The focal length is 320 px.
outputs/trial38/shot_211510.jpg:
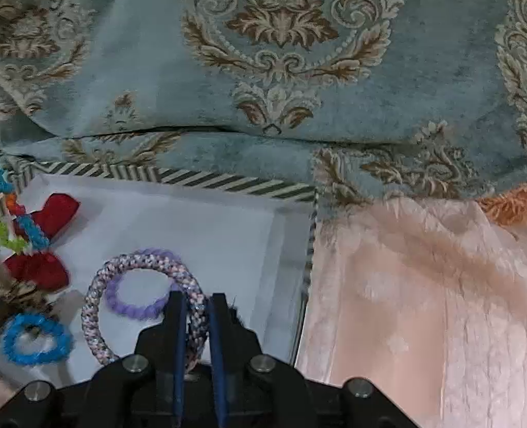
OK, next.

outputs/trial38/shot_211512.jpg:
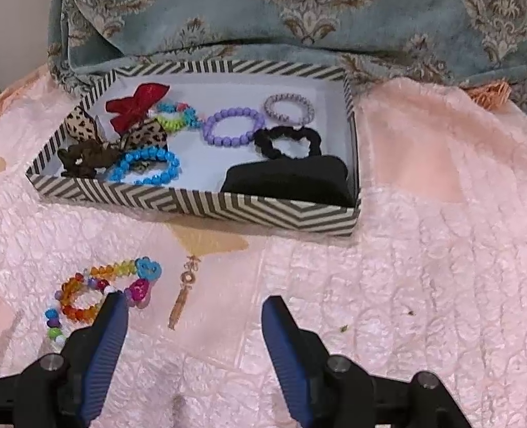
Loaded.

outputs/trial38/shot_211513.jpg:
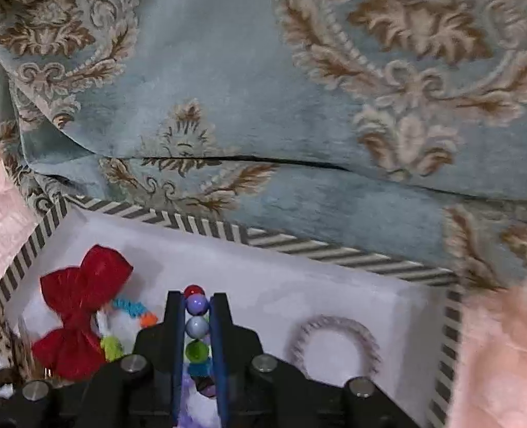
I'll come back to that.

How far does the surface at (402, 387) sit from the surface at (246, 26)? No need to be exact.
10 in
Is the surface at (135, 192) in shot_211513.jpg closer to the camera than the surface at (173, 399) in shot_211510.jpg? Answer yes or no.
No
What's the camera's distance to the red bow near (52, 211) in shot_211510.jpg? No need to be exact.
10 in
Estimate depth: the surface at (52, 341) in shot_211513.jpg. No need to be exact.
7 in
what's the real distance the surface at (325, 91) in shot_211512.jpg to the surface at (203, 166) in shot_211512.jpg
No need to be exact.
7 in
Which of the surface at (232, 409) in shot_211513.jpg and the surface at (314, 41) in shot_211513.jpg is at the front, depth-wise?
The surface at (232, 409) in shot_211513.jpg
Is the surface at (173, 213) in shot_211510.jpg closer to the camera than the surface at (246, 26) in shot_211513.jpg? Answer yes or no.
No
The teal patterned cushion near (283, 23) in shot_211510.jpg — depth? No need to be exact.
10 in
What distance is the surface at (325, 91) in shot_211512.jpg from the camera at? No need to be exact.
15 in
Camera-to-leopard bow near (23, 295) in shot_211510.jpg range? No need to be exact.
7 in
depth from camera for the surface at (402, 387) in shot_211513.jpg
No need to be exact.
6 in
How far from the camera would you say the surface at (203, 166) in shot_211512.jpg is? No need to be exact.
12 in
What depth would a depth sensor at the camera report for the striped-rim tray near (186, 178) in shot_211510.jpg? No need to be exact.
11 in
